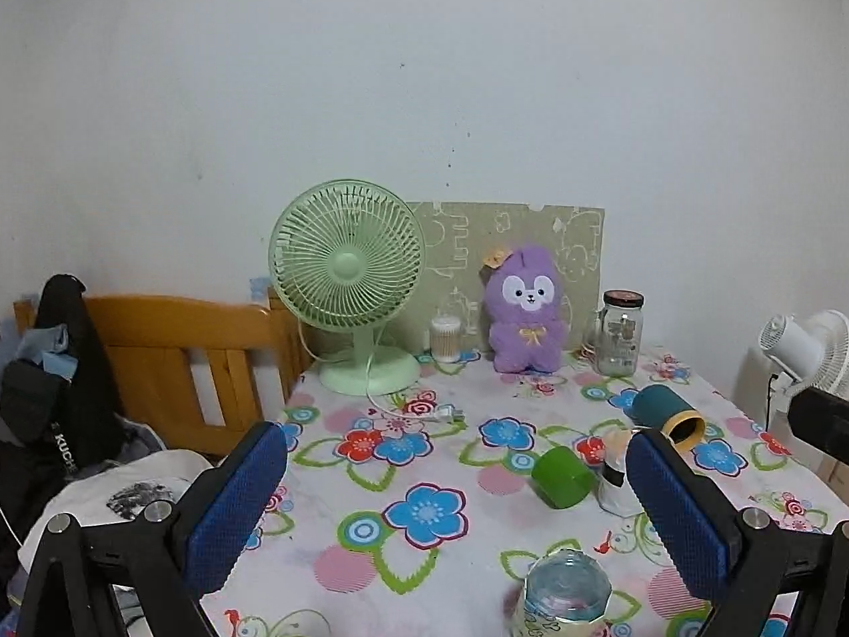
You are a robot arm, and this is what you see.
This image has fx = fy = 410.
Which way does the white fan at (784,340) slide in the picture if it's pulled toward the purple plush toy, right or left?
Left.
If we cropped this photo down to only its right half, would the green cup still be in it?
Yes.
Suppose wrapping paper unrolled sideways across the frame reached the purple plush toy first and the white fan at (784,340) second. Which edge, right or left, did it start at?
Left.
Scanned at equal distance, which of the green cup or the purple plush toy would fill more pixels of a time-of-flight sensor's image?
The purple plush toy.
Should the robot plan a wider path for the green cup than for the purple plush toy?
No.
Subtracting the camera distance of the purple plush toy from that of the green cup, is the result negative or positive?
Negative.
